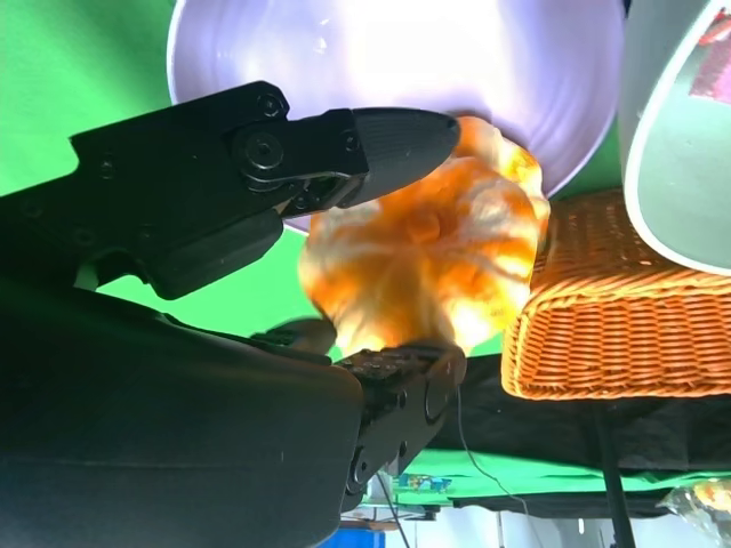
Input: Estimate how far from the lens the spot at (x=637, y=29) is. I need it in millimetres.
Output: 130 mm
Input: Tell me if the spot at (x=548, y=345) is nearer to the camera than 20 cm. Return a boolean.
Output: False
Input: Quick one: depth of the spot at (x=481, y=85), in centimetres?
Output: 21.1 cm
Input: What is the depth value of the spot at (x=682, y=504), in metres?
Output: 0.870 m
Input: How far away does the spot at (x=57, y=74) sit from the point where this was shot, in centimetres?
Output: 20.5 cm
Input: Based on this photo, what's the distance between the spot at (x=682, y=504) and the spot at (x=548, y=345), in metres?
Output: 0.788 m
